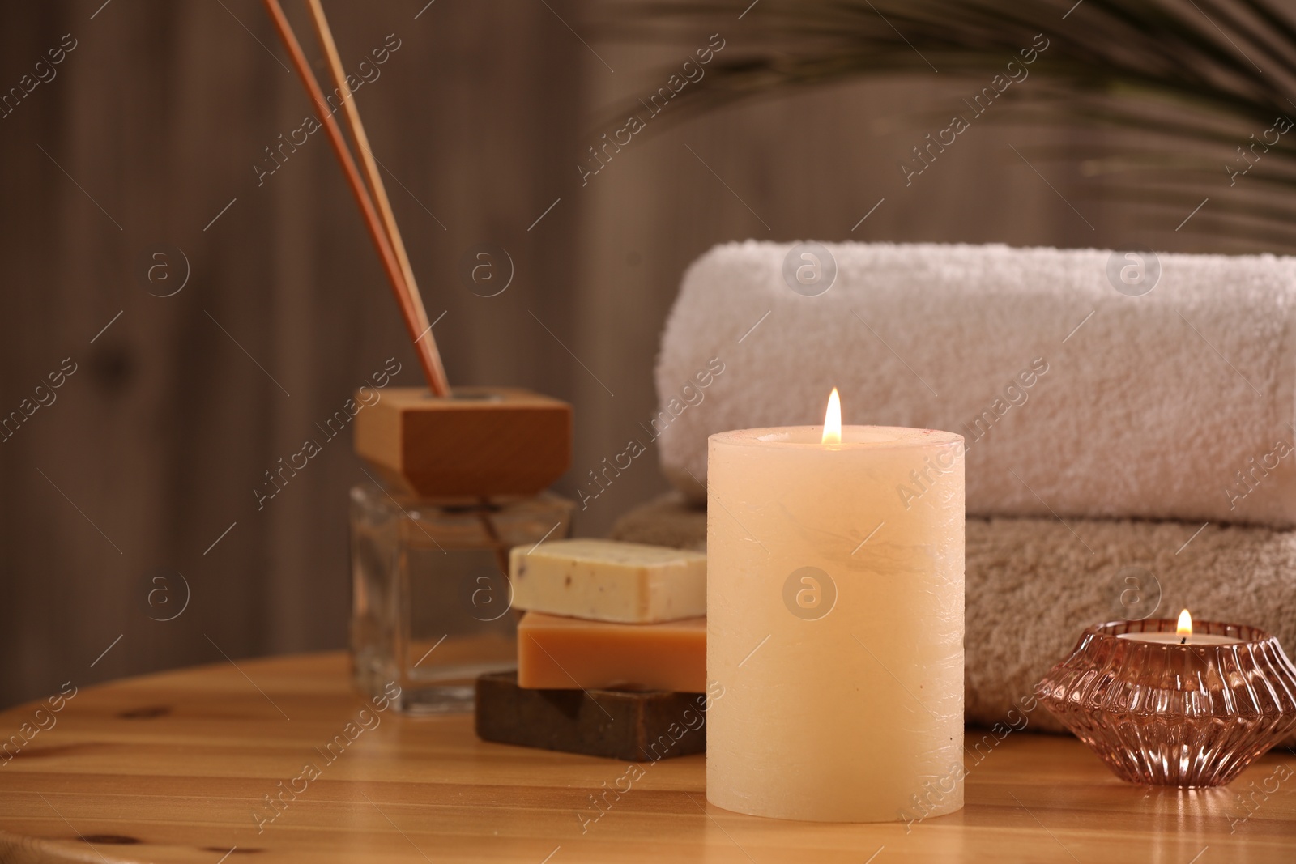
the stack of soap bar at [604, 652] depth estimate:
62.8 cm.
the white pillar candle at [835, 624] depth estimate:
55.6 cm.
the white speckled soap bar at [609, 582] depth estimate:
62.9 cm.
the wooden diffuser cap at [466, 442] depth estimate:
67.7 cm.
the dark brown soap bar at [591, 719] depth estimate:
62.9 cm.
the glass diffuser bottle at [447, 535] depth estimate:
69.3 cm.
